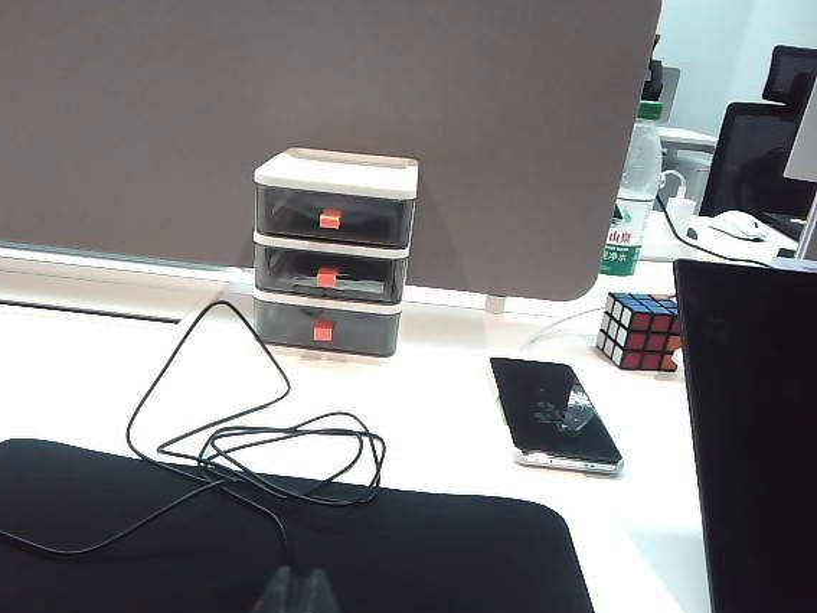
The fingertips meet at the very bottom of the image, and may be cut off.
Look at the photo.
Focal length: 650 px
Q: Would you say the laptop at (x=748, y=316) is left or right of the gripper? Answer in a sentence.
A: From the hand's current position, the laptop at (x=748, y=316) is to the right.
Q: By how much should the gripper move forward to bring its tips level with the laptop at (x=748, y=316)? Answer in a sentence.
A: Moving straight along its axis, the tool tip reaches the level of the laptop at (x=748, y=316) after 23.5 cm.
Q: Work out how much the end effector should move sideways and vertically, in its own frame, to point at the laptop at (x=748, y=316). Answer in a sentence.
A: In the gripper's frame, pointing the fingers straight at the laptop at (x=748, y=316) calls for a shift of 20.0 cm right and 8.3 cm down.
